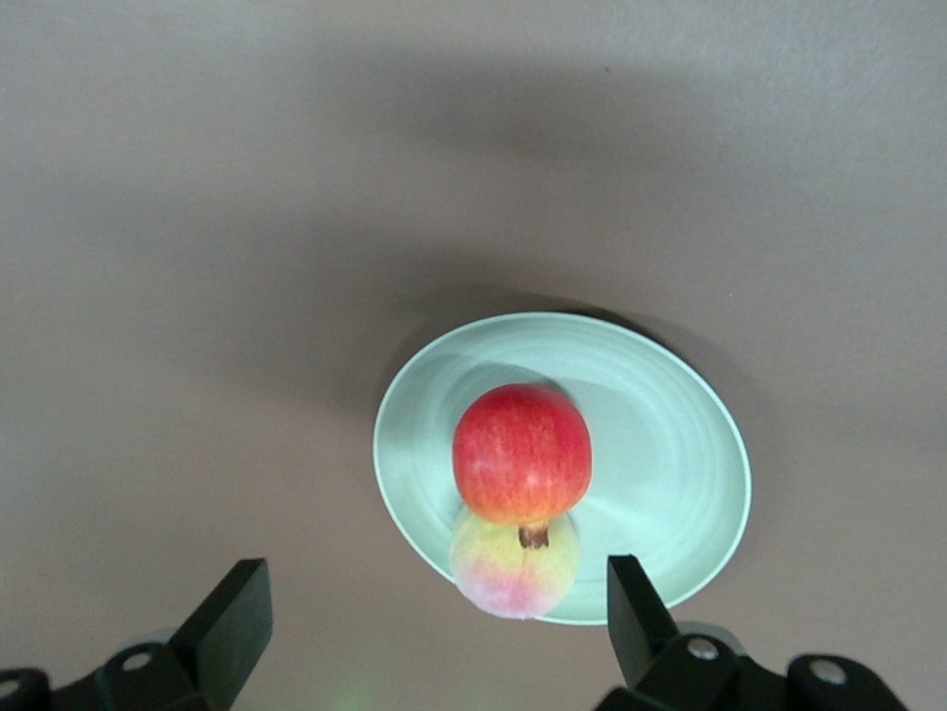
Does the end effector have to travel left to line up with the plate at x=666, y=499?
Nope

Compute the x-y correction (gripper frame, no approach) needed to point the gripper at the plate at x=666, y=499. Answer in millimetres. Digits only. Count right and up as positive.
128, -47

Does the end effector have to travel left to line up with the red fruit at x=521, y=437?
Nope

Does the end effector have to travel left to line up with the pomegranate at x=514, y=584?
Nope

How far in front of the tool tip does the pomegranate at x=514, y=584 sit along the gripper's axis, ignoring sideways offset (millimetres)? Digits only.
153

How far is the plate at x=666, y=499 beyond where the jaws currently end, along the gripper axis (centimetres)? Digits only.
18

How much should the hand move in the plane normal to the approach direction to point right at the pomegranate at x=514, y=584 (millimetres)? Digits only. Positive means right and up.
34, -88

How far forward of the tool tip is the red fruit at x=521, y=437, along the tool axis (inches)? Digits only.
5

